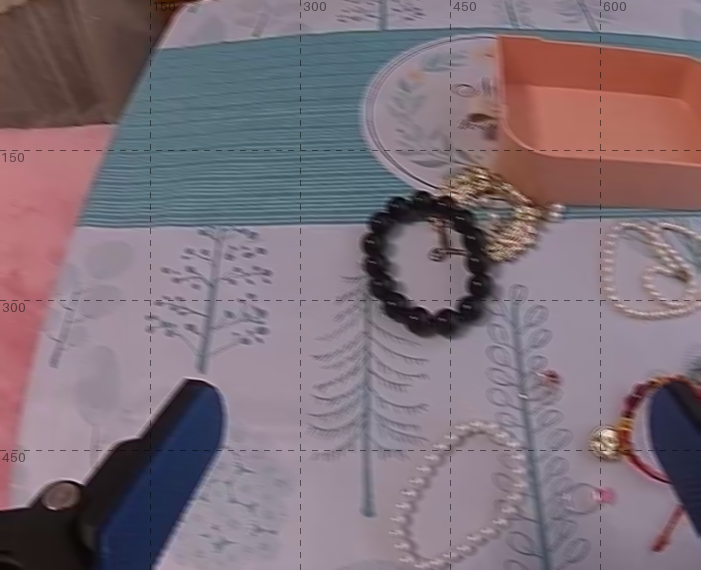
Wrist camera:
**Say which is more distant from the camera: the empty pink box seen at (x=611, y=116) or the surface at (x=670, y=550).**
the empty pink box seen at (x=611, y=116)

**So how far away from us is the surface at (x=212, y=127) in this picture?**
about 41.7 centimetres

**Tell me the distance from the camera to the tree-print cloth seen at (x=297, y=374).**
about 29.8 centimetres

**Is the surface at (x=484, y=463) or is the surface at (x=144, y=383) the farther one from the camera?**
the surface at (x=144, y=383)

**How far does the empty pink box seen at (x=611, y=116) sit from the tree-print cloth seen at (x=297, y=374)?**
about 30.2 centimetres

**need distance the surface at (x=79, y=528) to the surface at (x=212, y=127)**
about 39.3 centimetres

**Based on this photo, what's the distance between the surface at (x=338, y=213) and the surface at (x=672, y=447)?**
about 28.4 centimetres

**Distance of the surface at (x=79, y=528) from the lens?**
about 6.9 centimetres

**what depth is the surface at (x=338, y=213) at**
about 35.2 centimetres

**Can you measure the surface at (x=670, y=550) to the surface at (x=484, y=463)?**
about 11.3 centimetres

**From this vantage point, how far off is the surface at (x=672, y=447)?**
about 9.0 centimetres

